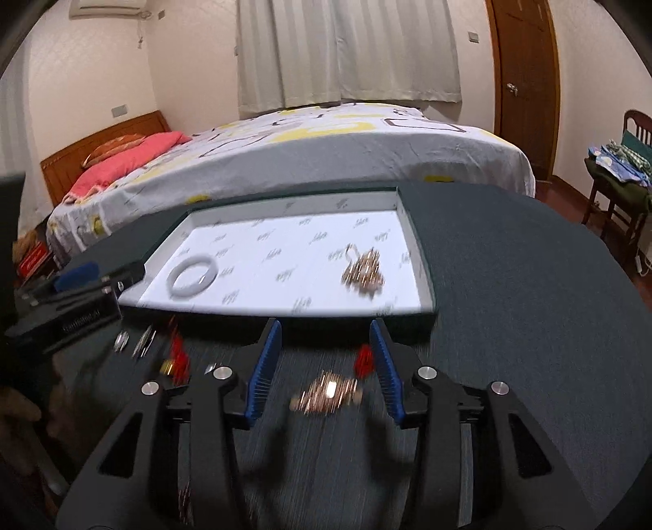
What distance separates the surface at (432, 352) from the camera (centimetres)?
17
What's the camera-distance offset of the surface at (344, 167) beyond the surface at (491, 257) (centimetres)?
26
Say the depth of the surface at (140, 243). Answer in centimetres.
40
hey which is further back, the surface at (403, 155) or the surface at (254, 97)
surface at (254, 97)
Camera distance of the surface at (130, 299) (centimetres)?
23
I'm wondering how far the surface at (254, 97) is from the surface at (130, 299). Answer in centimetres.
185
